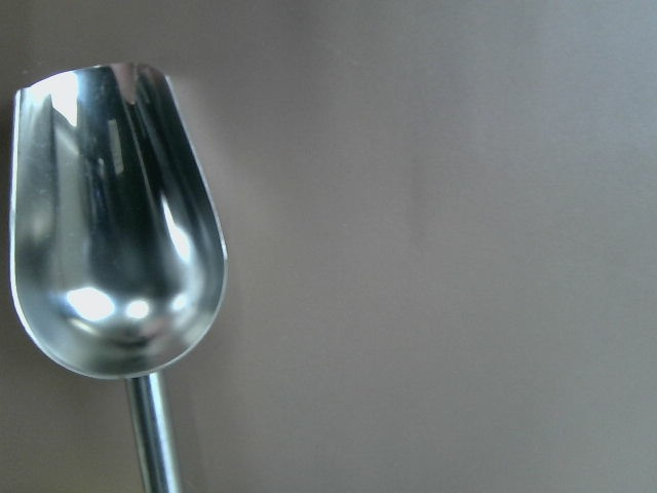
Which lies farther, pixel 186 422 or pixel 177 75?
pixel 186 422

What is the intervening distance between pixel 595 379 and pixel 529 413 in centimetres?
4.6

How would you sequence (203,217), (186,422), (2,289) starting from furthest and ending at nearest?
(186,422), (2,289), (203,217)

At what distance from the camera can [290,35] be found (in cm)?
23.4

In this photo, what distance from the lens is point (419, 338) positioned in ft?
0.904

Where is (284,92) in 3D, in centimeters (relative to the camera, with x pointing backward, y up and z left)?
(-24.0, 7.7, 2.3)

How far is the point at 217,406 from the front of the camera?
0.275 meters

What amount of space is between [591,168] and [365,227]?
0.129 metres

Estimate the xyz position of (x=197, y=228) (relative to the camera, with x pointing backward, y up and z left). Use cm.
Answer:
(-22.7, 0.8, 6.3)

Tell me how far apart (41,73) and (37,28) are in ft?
0.067

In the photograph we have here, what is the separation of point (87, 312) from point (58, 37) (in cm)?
13.3

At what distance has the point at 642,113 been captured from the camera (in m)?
0.256

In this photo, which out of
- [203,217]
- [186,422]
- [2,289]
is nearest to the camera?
[203,217]

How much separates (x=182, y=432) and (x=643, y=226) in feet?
0.956

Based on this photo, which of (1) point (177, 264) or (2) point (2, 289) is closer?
(1) point (177, 264)

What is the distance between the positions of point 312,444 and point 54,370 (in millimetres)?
152

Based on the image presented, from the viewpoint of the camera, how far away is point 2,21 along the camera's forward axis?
22.3 centimetres

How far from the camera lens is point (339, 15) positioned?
0.768ft

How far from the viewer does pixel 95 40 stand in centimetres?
22.8

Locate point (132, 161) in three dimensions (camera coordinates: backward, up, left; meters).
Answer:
(-0.223, 0.039, 0.093)

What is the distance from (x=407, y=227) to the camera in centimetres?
26.1

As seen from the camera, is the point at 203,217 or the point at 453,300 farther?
the point at 453,300

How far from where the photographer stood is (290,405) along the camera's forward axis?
0.278 metres
